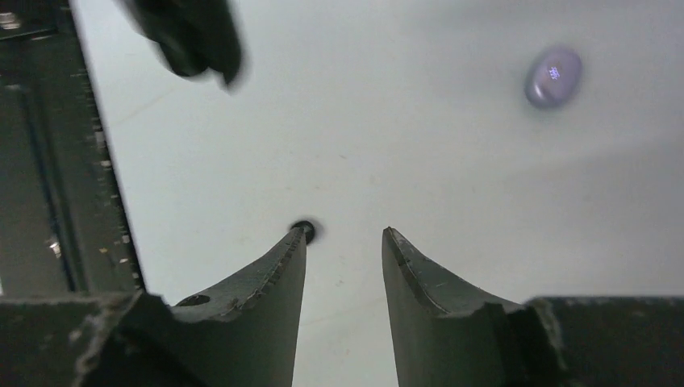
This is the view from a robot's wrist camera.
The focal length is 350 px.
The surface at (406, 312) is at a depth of 3.5 inches.
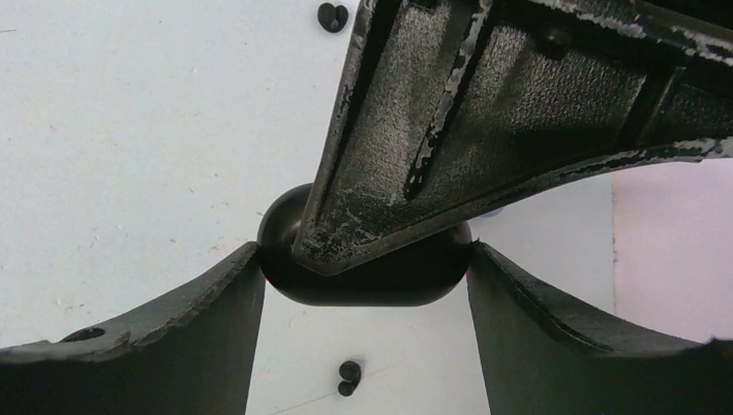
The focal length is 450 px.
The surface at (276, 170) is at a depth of 13.3 inches.
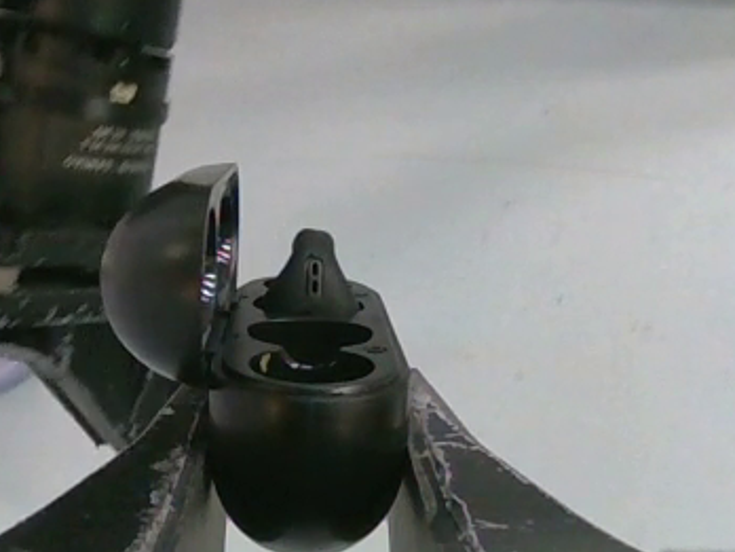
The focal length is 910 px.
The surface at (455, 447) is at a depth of 4.2 inches.
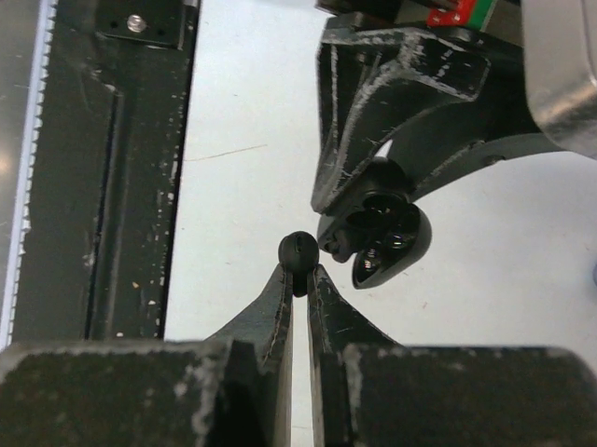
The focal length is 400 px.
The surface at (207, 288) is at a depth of 14.3 inches.
